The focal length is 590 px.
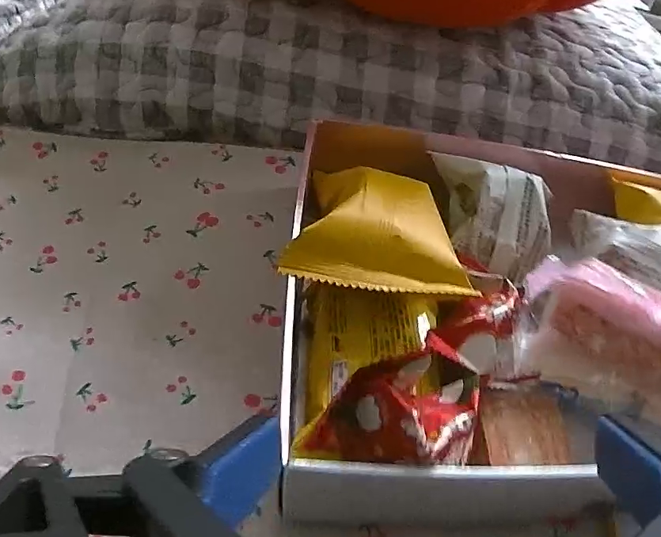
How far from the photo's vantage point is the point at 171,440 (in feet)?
0.719

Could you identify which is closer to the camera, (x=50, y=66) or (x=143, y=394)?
(x=143, y=394)

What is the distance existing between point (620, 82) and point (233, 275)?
29.3 cm

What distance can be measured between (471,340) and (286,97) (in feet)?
0.642

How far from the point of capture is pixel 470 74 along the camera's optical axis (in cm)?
35.0

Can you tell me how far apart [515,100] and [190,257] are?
0.220 metres

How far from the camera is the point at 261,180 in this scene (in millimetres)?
331

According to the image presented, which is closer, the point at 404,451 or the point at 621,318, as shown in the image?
the point at 404,451

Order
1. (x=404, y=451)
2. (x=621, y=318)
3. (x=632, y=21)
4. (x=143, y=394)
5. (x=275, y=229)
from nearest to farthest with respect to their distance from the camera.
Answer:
1. (x=404, y=451)
2. (x=621, y=318)
3. (x=143, y=394)
4. (x=275, y=229)
5. (x=632, y=21)

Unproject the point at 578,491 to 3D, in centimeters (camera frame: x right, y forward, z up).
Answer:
(8.3, 17.9, -7.7)

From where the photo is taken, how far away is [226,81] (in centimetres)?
33.7

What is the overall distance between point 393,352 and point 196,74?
211 millimetres

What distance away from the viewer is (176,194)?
0.317 m

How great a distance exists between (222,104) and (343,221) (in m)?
0.157

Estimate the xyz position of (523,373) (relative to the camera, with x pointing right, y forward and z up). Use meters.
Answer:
(0.074, 0.217, -0.041)

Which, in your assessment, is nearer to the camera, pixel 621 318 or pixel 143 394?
pixel 621 318

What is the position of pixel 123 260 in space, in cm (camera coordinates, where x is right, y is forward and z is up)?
(-10.4, 28.3, 0.5)

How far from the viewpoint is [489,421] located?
21.1 centimetres

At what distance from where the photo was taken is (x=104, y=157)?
33.5 centimetres

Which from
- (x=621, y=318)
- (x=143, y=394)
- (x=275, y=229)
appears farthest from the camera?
(x=275, y=229)

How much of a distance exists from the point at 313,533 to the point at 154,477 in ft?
0.411

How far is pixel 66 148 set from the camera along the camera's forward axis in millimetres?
334

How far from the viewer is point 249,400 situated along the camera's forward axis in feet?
0.775
